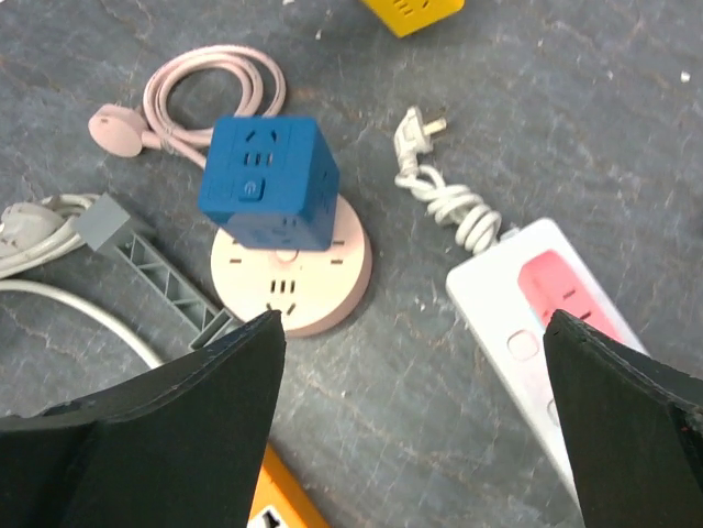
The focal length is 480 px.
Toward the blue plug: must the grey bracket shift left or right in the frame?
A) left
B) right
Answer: B) right
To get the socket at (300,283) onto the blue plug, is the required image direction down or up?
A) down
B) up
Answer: B) up
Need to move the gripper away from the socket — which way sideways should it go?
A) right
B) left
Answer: A) right
